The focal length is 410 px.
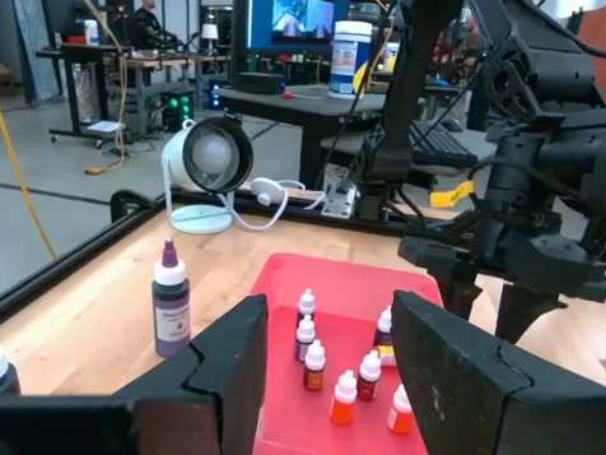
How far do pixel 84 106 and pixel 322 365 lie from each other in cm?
473.0

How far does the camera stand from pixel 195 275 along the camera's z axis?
21.79 inches

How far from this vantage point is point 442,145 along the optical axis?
1.12m

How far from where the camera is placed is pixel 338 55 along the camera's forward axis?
1387mm

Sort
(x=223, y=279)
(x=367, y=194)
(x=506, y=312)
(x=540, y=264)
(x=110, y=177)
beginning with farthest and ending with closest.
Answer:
(x=110, y=177)
(x=367, y=194)
(x=223, y=279)
(x=506, y=312)
(x=540, y=264)

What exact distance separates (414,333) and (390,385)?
0.34 metres

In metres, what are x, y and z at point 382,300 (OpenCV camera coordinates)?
(0.092, 0.084, 0.481)

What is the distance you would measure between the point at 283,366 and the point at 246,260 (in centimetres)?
22.8

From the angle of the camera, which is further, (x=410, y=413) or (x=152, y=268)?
(x=152, y=268)

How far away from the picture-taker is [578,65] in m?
0.35

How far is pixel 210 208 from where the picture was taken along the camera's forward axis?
753 mm

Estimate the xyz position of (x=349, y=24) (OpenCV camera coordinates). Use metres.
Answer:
(0.149, -0.653, 1.336)

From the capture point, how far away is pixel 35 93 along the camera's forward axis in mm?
4815

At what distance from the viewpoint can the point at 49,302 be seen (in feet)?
1.51

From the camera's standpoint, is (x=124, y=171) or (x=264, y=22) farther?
(x=124, y=171)

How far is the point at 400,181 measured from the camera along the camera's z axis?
0.70 metres

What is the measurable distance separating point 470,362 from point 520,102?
34.0 centimetres

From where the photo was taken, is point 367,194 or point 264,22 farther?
point 264,22

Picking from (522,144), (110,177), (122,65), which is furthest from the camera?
(122,65)

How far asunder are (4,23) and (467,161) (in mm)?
5593

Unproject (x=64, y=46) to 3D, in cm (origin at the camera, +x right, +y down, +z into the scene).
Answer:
(-224.0, -169.7, 376.8)

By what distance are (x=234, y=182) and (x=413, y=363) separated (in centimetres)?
59.8

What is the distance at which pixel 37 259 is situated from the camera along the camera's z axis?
85.73 inches
